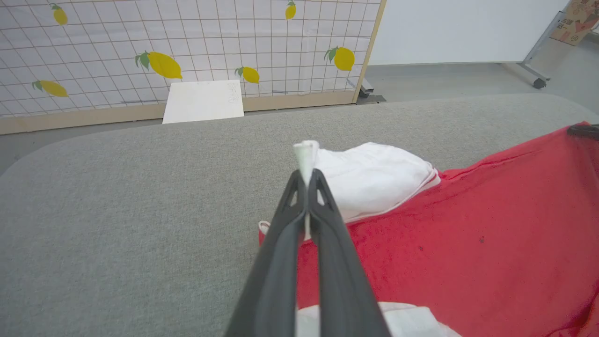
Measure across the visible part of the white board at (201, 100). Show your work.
Actual size ≈ 20.4 cm
Opposite edges: (166, 103), (241, 97)
Size in the image = sqrt((241 - 166)^2 + (103 - 97)^2) = 75 px
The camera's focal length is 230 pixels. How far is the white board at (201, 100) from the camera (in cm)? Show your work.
Distance = focal length * actual size / size in the image = 230 * 20.4 / 75 = 62.6 cm
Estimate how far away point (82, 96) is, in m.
0.642
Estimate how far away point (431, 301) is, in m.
0.169
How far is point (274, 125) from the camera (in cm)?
31.2
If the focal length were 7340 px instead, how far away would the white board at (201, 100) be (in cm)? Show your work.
Distance = focal length * actual size / size in the image = 7340 * 20.4 / 75 = 1996.5 cm
